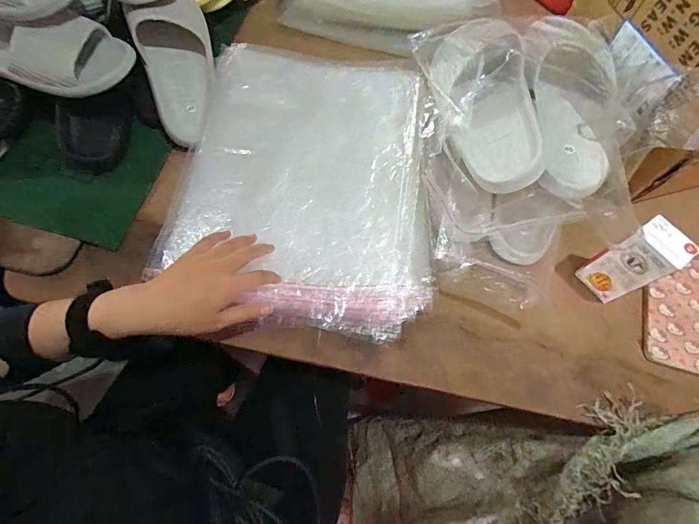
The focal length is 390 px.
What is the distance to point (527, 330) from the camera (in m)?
0.507

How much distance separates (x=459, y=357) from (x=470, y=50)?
37.4 centimetres

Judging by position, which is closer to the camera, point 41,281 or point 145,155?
point 41,281

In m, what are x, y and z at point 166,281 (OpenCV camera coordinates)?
(-0.180, 0.019, 0.382)

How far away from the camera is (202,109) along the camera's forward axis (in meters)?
0.586

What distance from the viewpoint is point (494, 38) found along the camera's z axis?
44.9 centimetres

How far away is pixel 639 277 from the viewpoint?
1.478ft

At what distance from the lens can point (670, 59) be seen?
0.448m

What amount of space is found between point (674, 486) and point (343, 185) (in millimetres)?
502

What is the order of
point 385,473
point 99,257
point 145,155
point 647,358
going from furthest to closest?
point 385,473, point 145,155, point 99,257, point 647,358

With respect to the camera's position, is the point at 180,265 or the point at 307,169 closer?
the point at 180,265

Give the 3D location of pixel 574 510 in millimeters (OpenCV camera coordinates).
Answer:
(286, 316, 494)

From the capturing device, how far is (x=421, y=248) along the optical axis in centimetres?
49.5

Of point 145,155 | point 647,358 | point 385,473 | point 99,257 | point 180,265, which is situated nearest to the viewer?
point 180,265

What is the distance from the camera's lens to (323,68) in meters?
0.605

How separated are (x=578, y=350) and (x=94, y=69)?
73.1 cm

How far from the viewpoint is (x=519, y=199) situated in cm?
45.3

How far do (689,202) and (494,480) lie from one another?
0.508 meters

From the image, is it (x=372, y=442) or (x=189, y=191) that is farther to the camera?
(x=372, y=442)

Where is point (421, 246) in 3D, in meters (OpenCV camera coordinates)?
(0.091, -0.020, 0.497)

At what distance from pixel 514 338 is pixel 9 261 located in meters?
0.683

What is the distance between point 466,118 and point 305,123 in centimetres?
23.8

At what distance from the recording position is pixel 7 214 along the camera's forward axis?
54.1 centimetres
